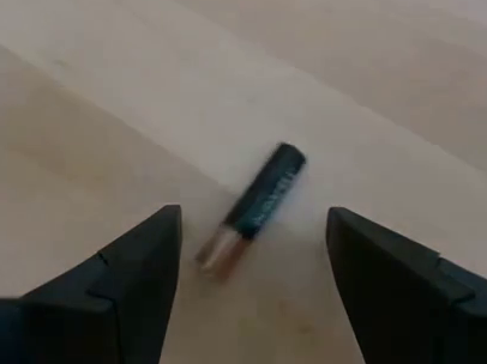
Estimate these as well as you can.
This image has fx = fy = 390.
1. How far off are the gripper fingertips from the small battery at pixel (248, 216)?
The fingertips are 0.6 cm from the small battery at pixel (248, 216).
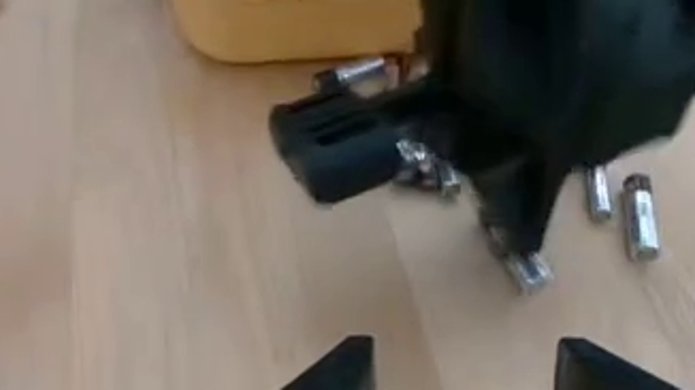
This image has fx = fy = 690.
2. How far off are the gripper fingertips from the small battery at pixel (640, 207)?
The fingertips are 25.3 cm from the small battery at pixel (640, 207).
